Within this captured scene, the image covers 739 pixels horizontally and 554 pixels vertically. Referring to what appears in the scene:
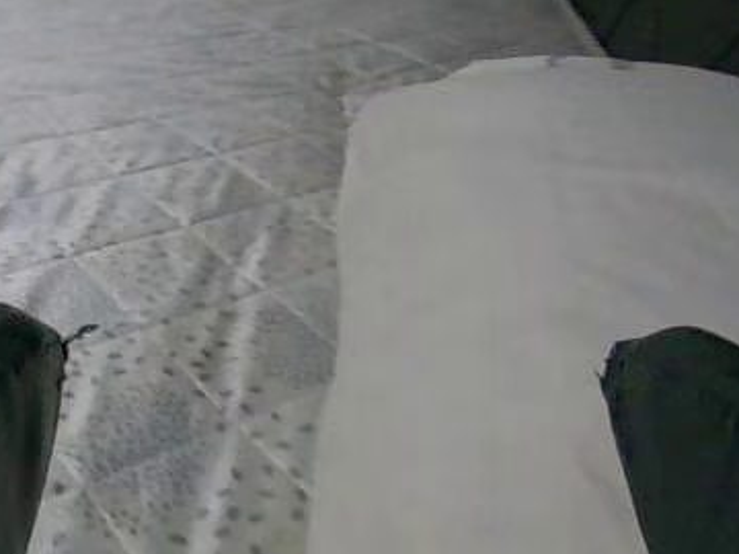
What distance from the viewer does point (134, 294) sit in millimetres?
561

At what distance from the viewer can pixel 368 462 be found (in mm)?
327

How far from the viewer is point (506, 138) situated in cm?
49.3

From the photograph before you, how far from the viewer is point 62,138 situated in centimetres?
74.9

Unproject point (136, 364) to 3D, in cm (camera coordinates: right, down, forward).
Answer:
(-14.2, 5.3, 49.8)

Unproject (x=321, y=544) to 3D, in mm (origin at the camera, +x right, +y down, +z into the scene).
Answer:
(-19, 104, 321)

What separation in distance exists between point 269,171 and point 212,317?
0.754 ft

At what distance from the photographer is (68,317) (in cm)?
52.8

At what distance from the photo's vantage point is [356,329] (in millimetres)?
432

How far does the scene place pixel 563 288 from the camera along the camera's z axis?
0.35 meters

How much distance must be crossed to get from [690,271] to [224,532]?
24.2 cm

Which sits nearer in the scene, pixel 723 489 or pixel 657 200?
pixel 723 489

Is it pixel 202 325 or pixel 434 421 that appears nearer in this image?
pixel 434 421

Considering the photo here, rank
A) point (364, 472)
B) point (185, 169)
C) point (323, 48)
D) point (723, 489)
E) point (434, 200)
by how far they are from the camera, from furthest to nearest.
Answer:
point (323, 48) → point (185, 169) → point (434, 200) → point (364, 472) → point (723, 489)

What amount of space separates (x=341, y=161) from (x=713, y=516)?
0.71 meters

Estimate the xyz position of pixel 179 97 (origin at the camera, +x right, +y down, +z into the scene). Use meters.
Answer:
(-0.197, -0.186, 0.861)

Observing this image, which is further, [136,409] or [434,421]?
[136,409]

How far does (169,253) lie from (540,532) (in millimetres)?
414

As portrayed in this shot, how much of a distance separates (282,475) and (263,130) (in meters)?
0.45

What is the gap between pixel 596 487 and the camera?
267mm

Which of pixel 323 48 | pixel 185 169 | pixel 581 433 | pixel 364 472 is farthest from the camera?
pixel 323 48

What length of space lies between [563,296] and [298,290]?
28.0 cm

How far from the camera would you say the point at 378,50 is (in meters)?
1.06
